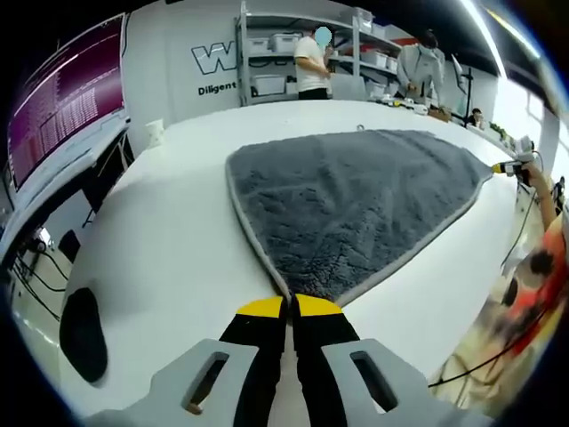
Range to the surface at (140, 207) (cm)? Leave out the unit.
22.4

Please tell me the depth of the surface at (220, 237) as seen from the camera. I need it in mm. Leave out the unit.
176

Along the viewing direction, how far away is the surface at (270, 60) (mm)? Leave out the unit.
2025

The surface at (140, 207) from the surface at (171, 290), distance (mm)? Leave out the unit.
175

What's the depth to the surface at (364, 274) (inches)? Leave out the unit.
5.2

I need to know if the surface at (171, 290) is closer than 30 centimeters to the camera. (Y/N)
Y

